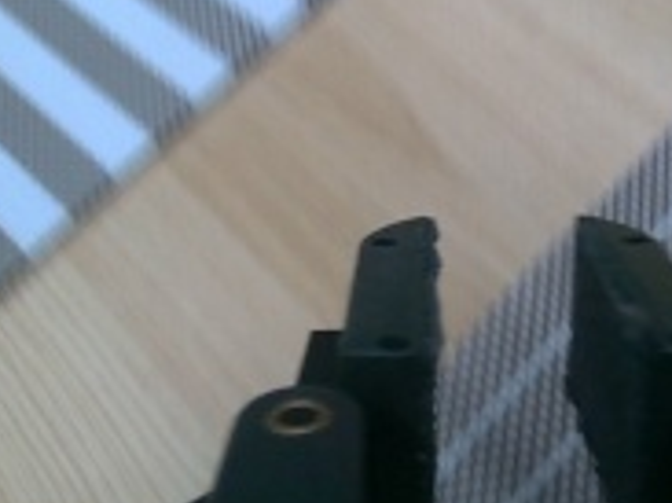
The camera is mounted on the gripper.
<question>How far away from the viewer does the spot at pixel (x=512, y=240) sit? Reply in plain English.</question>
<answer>The depth is 0.153 metres.</answer>
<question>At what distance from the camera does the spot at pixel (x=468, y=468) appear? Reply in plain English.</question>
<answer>Maybe 0.138 metres.</answer>
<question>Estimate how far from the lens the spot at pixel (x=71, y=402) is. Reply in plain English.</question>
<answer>About 0.159 metres.</answer>
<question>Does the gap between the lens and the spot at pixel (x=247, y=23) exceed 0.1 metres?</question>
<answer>Yes.</answer>
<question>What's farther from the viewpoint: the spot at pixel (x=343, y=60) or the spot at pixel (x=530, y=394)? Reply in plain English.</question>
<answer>That would be the spot at pixel (x=343, y=60).</answer>
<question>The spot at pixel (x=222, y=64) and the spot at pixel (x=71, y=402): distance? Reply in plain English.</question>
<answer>Around 0.078 metres.</answer>
